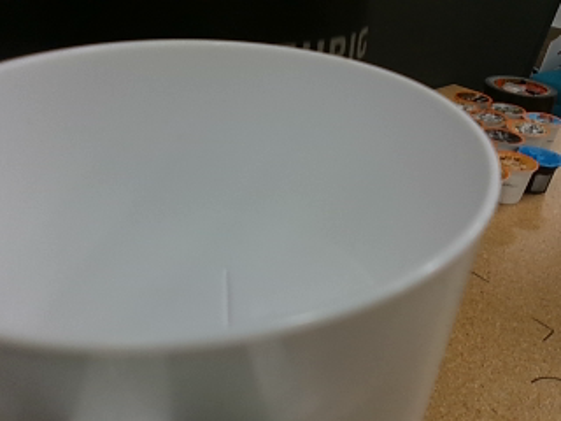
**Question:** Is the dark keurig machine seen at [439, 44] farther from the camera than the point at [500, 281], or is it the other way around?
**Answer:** The dark keurig machine seen at [439, 44], I'd say.

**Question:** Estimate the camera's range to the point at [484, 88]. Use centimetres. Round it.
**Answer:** That's 80 centimetres.

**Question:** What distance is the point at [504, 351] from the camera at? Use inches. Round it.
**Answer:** 15 inches from the camera.

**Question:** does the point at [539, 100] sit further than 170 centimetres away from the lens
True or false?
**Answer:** false

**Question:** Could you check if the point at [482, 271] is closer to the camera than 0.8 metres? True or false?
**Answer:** true

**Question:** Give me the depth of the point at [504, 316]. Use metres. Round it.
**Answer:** Its depth is about 0.42 metres.

